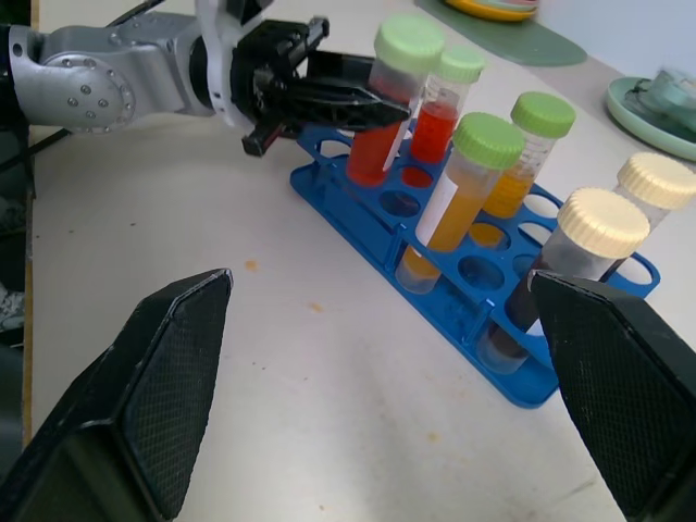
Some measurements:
**Does the red tube located at [373, 150] sit beyond the 45 centimetres mark from the camera?**
no

**Looking at this photo, what's the depth of point [669, 376], in cm? Round it. Number only.**
6

**I need to know which is nearer the camera, point [532, 255] or point [305, 221].**
point [532, 255]

**I want the one farther from the camera, point [36, 263] or point [197, 342].**
point [36, 263]

**Give me the range from the camera to point [42, 288]. Measure in cm. Round it. Number only.**
25

**What's the length of the vector from point [200, 54] to the red tube located at [373, 150], in cm? Round it. Number only.**
12

**what depth is point [200, 54] at
Measure in cm. Round it. Number only.**
25

